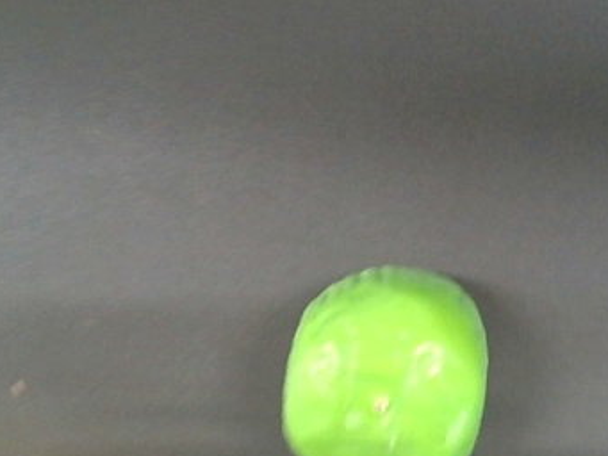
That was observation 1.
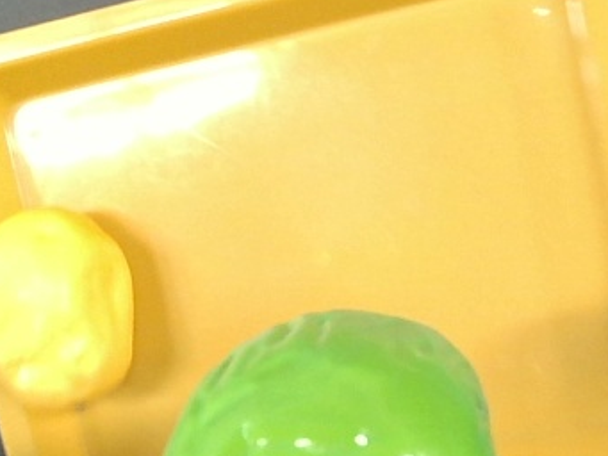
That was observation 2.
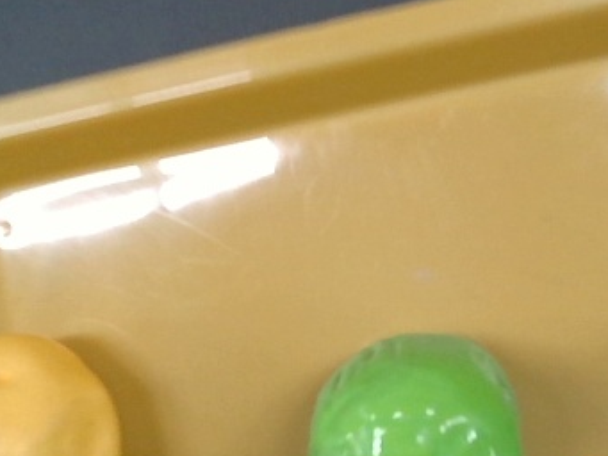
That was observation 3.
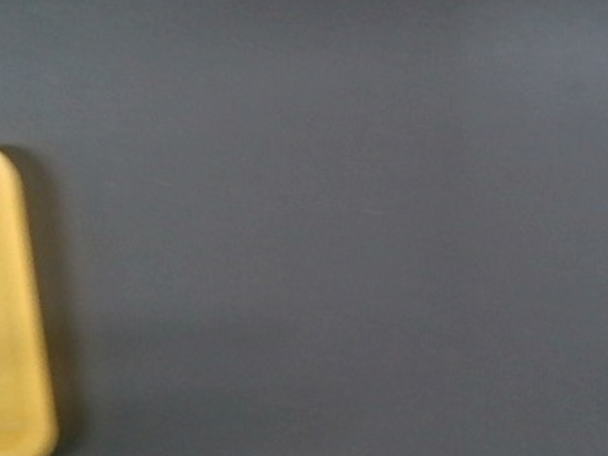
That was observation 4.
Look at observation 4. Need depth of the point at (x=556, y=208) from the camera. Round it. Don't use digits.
Fifty-three centimetres
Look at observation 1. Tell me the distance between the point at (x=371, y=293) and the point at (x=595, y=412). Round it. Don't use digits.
Eleven centimetres
